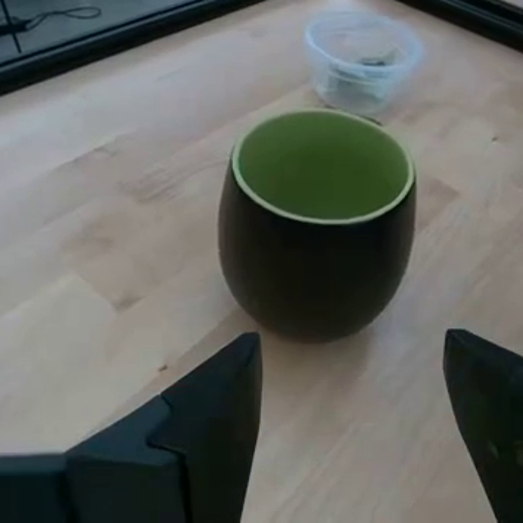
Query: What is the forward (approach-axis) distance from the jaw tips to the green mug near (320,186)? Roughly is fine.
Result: Looks like 7in.
